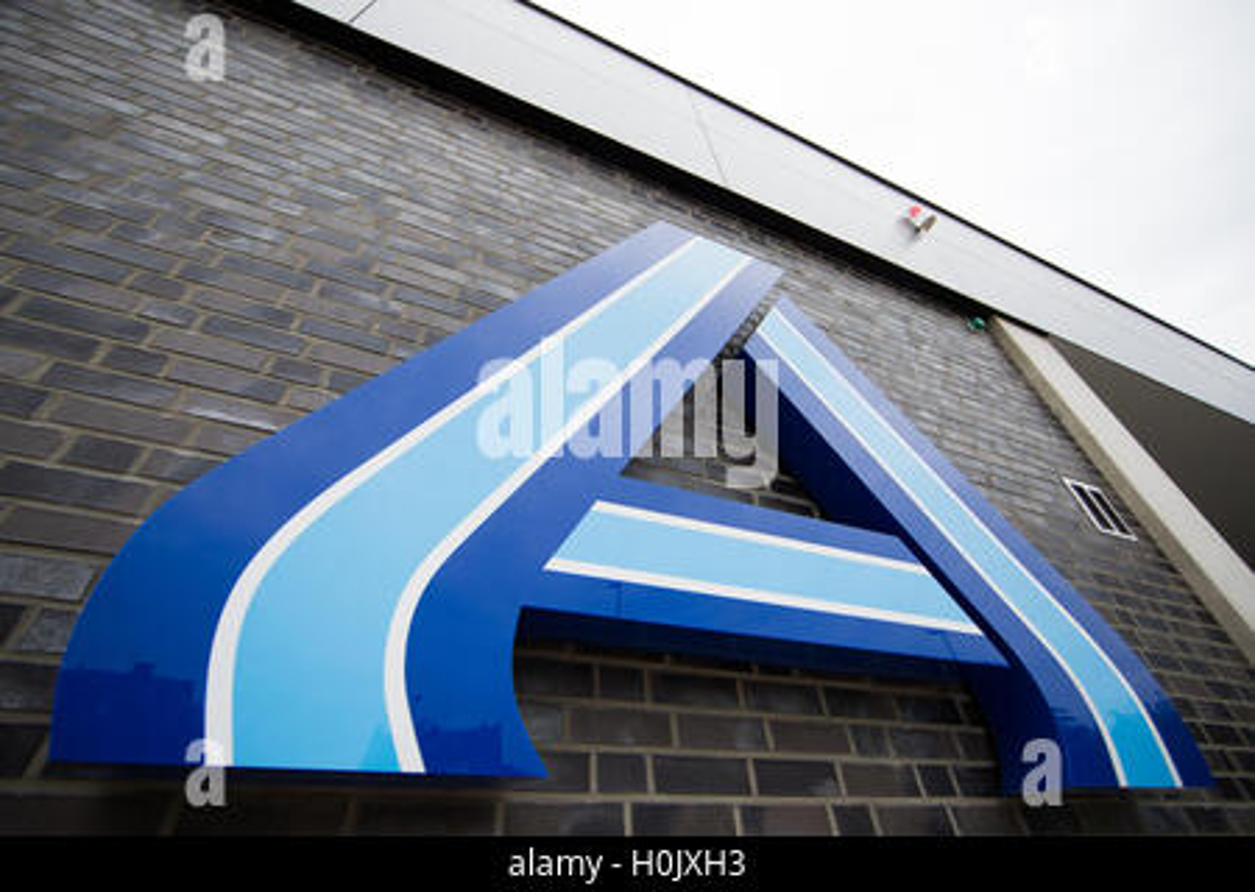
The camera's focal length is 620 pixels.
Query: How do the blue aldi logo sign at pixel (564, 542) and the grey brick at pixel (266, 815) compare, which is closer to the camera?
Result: The grey brick.
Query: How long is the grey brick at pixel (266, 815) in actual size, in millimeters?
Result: Roughly 203 millimeters.
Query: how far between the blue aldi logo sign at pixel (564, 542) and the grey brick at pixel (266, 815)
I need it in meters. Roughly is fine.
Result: Roughly 0.50 meters.
